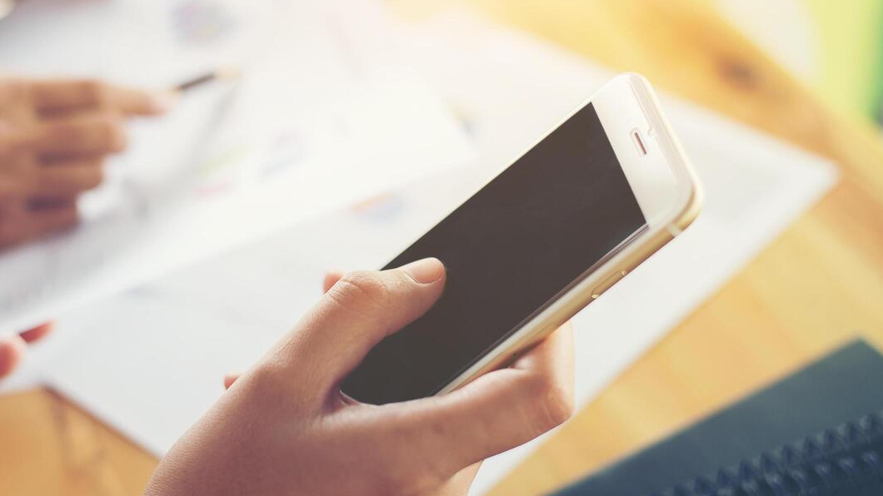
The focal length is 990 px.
The distance from the camera to the white smartphone at pixel (538, 243) is 0.280 m.
Seen from the camera, the point at (878, 315) lies at a depth of 0.342 m.
A straight line from the point at (878, 315) to the white smartphone at pixel (538, 243) would be 0.145 m long.
The point at (223, 141) lies at roughly 0.400 m from the camera.
From the viewpoint of this photo, the point at (709, 89) is 0.414 m away.
The point at (735, 160) sits 0.389 m from the camera.
